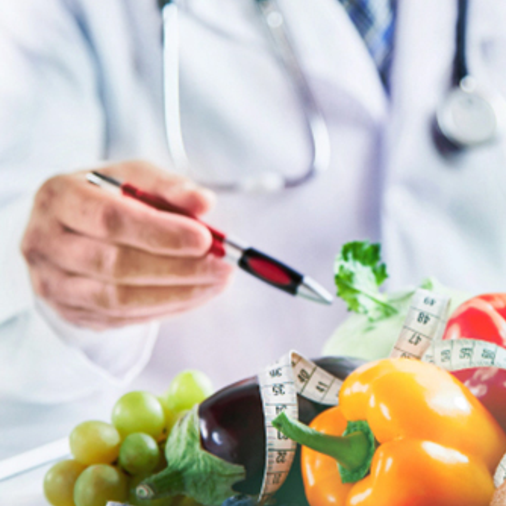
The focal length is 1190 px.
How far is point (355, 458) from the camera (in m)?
0.47
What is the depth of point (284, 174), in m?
0.76
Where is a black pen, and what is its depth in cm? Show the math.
Position in the image: (228, 247)
Endpoints: (91, 171), (331, 302)
Apparent size = sqrt((331 - 91)^2 + (302 - 171)^2) = 273 px
Physical size: about 15.1 cm
Distance from the camera = focal length * physical size / apparent size = 1190 * 15.1 / 273 = 65.8 cm
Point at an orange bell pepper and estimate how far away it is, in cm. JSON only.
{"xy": [399, 447], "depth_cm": 46.5}
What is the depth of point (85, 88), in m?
0.73
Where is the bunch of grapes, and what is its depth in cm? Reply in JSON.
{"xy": [123, 449], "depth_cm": 53.9}
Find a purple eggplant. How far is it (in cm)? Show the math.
Position in the image: (231, 444)
Endpoints: (146, 499), (361, 362)
Apparent size = sqrt((361 - 146)^2 + (499 - 362)^2) = 255 px
Physical size: about 11.0 cm
Distance from the camera = focal length * physical size / apparent size = 1190 * 11.0 / 255 = 51.3 cm
